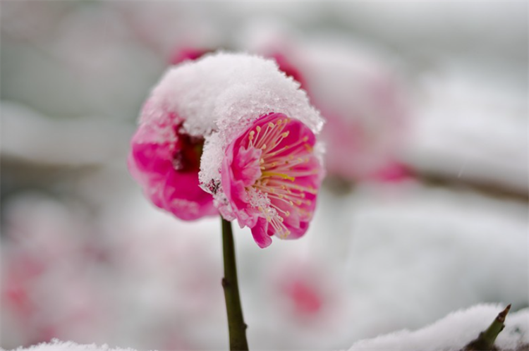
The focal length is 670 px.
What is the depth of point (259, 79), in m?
0.114
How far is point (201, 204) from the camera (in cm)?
12.3
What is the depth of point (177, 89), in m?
0.124
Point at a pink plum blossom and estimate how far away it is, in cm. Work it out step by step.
Pixel: (273, 177)
Endpoints: (267, 245), (274, 113)
Apparent span = √((274 − 267)² + (245 − 113)²) = 132 px
Real span ≈ 2.3 cm
Distance = focal length × real span ÷ apparent span = 670 × 2.3 ÷ 132 = 11.7 cm
